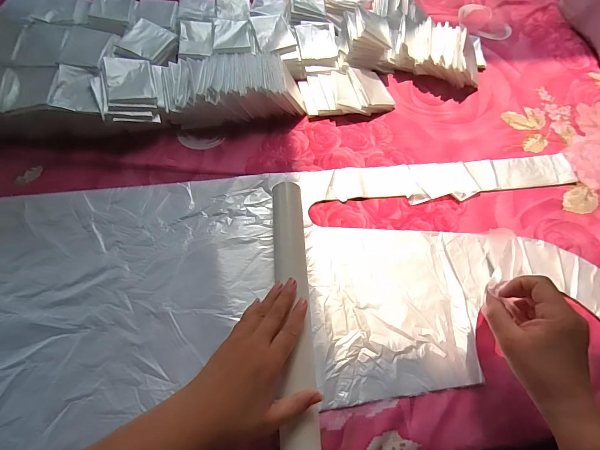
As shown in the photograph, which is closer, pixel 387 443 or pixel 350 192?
pixel 387 443

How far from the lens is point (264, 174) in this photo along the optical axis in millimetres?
467

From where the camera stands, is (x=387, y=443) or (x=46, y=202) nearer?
(x=387, y=443)

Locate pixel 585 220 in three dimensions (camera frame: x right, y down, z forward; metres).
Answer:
(0.412, -0.007, 0.464)

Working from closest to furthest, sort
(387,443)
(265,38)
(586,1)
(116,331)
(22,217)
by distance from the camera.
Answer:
1. (387,443)
2. (116,331)
3. (22,217)
4. (265,38)
5. (586,1)

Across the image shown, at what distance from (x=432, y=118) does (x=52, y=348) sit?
2.025 ft

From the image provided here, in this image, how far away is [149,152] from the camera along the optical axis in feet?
1.569

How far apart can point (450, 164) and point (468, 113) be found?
129 millimetres

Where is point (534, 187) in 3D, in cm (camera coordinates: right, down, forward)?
(35.5, -5.7, 48.6)

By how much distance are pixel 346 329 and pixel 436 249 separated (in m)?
0.164

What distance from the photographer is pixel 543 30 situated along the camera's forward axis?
66.5cm

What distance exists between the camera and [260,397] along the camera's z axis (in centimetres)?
28.0

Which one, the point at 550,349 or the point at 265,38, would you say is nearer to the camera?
the point at 550,349

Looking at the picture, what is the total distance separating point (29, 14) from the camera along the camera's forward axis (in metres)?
0.509

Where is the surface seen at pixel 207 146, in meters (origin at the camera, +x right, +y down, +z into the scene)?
(-0.140, -0.120, 0.490)

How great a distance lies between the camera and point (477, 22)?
0.670m

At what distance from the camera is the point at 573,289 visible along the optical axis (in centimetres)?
41.1

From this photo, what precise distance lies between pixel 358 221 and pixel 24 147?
47.6cm

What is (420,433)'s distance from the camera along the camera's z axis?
335 mm

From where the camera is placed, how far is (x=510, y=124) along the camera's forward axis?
54.1 centimetres

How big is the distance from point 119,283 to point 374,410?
0.324 metres

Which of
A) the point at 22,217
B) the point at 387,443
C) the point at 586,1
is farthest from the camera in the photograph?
the point at 586,1

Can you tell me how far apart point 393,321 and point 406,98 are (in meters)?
0.388
